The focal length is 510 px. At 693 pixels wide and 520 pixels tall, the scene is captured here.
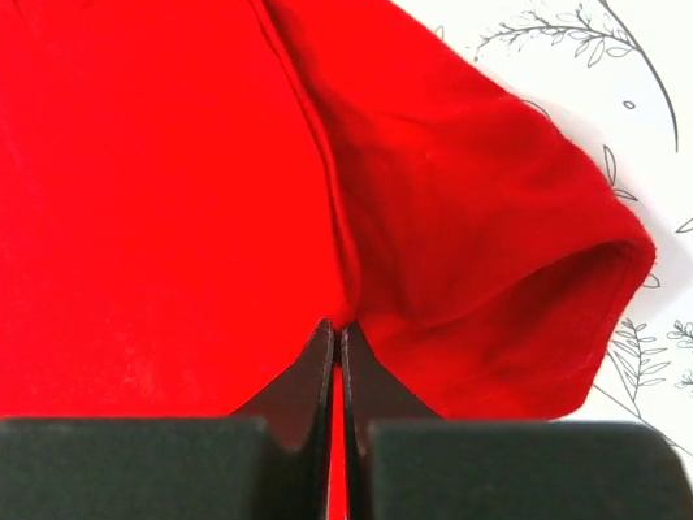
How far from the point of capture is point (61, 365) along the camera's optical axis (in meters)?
0.265

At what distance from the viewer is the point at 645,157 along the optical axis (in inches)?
5.57

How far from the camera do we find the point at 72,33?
0.182 meters

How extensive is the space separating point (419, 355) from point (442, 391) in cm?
1.6

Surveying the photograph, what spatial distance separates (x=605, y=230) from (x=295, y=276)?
10.4 cm

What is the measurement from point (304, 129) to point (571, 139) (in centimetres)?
8.1

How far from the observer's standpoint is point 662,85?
135mm

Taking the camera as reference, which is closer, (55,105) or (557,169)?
(557,169)

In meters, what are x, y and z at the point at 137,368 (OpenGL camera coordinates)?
(-0.100, -0.052, -0.242)

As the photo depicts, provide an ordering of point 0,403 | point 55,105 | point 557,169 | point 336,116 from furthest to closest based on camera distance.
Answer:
point 0,403
point 55,105
point 336,116
point 557,169

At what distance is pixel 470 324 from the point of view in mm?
167

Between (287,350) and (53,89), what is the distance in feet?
0.457

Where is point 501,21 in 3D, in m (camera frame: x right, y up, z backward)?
(0.044, 0.068, -0.145)

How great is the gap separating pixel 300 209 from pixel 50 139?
120mm

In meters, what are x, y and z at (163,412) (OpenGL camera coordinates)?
(-0.088, -0.073, -0.243)

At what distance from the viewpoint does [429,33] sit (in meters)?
0.149

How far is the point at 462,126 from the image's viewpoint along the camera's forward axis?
0.482 ft

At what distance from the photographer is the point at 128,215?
211 millimetres

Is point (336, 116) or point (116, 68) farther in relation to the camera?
point (116, 68)

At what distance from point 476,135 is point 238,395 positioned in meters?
0.146

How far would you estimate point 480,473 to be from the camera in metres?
0.031

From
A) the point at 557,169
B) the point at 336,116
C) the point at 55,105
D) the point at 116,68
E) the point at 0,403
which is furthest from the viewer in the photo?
the point at 0,403

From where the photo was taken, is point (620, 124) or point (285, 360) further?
point (285, 360)
